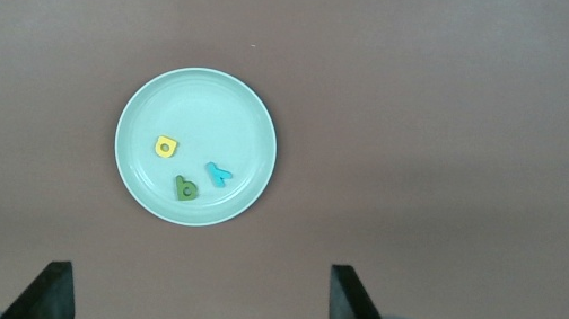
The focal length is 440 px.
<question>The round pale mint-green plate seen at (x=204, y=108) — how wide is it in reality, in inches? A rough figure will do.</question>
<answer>The width of the round pale mint-green plate seen at (x=204, y=108) is 8 inches.</answer>
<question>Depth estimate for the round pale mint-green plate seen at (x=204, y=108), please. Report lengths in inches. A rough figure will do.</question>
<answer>The round pale mint-green plate seen at (x=204, y=108) sits 22 inches from the camera.</answer>
